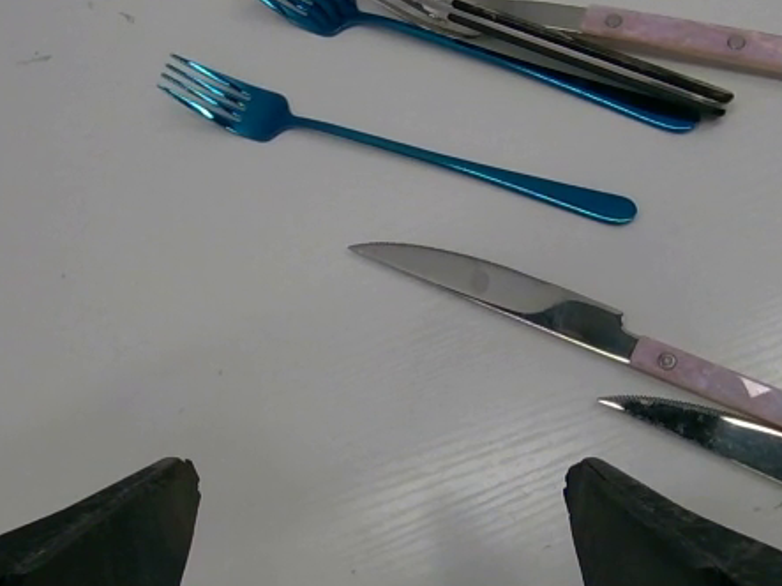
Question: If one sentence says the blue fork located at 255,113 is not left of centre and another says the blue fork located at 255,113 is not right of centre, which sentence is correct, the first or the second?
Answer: The second

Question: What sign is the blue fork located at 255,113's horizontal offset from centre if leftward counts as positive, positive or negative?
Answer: Positive

